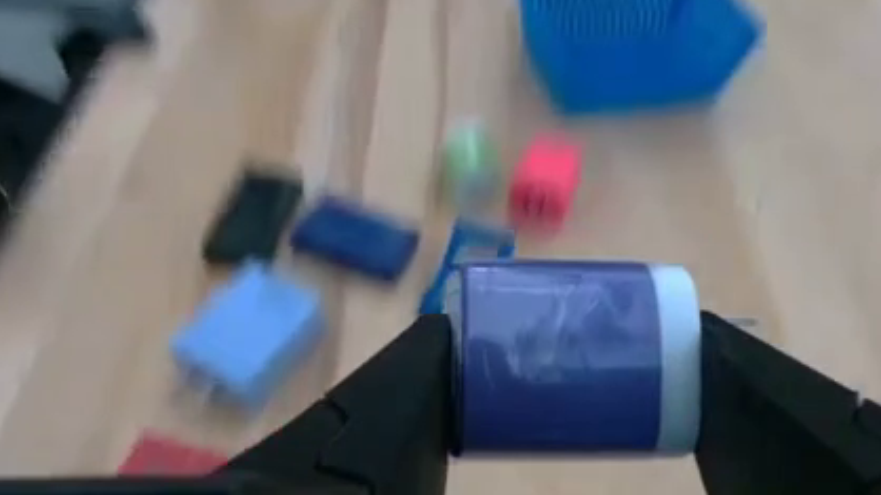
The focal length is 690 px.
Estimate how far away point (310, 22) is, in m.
0.52
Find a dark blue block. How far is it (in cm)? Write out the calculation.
Position in the image: (350, 234)
Edge pixels: (304, 219), (410, 257)
Apparent size = sqrt((410 - 304)**2 + (257 - 219)**2) = 113 px
Real size ~ 6.1 cm
Depth = focal length * real size / apparent size = 690 * 6.1 / 113 = 37.2 cm
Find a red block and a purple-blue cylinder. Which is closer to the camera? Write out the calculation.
Red block: pixel (546, 175), depth ~ 38.6 cm
Purple-blue cylinder: pixel (574, 327), depth ~ 9.1 cm
Depths: 9.1 < 38.6
Answer: purple-blue cylinder
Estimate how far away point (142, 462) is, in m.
0.27
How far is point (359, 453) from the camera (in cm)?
6.2
